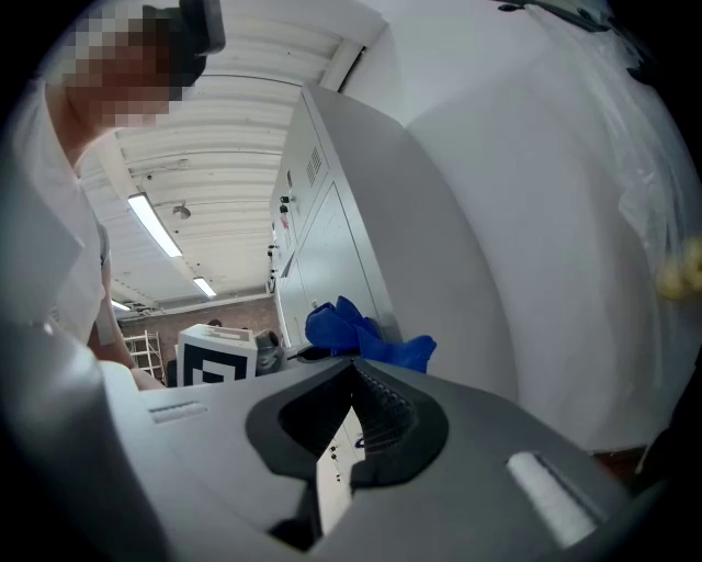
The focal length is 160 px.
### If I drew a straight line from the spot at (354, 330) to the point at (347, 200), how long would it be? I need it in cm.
16.6 cm

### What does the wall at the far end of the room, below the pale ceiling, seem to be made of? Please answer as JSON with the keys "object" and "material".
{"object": "far wall", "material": "brick"}

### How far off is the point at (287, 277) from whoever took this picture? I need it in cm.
62.7 cm

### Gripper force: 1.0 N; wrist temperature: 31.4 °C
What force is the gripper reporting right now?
The gripper is reporting a force of 1.0 N.

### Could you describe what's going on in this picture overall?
A wide-angle camera on a gripper looks past its grey and black jaws into a room with tall grey cabinets and a pale ribbed ceiling. A person in a white top, with their face pixelated, leans in on the left. A crumpled blue object and a white box with a black square pattern appear just beyond the gripper.

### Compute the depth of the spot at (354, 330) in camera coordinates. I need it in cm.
15.1 cm

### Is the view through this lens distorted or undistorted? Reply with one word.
Distorted

